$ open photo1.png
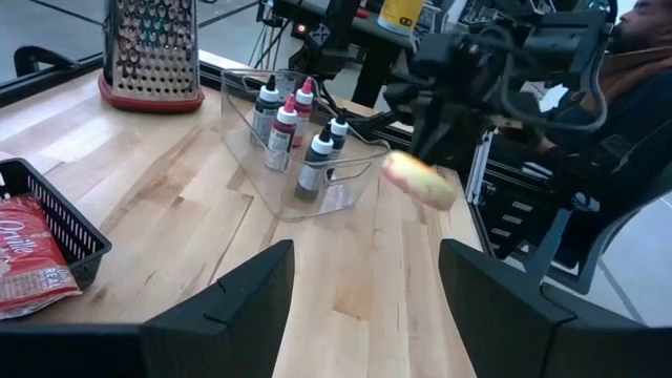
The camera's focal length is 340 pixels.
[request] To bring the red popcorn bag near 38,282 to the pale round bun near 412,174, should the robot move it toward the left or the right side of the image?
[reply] right
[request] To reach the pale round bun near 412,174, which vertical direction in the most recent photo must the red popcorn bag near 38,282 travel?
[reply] up
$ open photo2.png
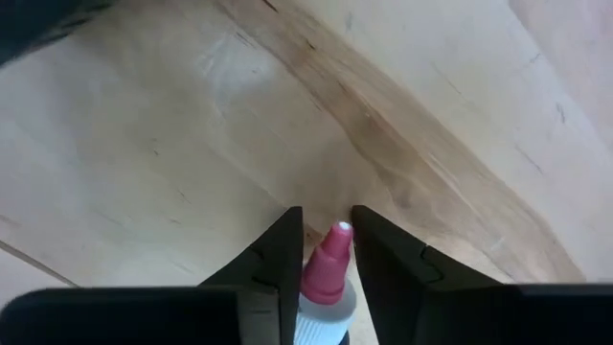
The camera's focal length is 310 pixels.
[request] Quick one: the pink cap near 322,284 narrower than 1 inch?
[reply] Yes.
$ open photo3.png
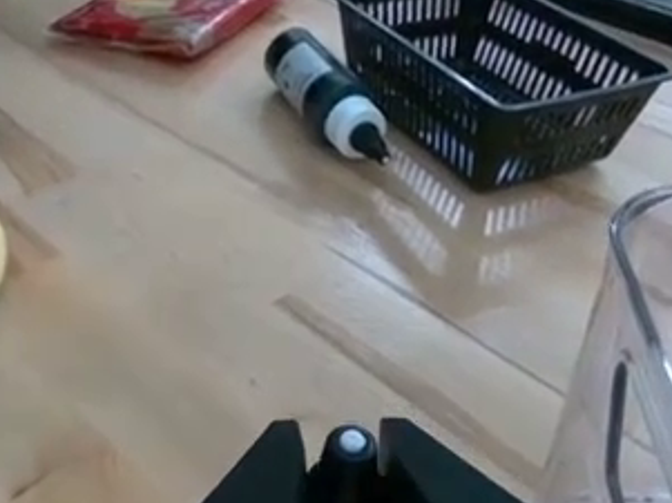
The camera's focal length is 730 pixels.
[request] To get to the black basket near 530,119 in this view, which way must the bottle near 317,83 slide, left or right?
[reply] right
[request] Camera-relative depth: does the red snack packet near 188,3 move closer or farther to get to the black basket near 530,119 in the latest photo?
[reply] closer
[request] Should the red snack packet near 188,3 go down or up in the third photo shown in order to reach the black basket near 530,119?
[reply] down
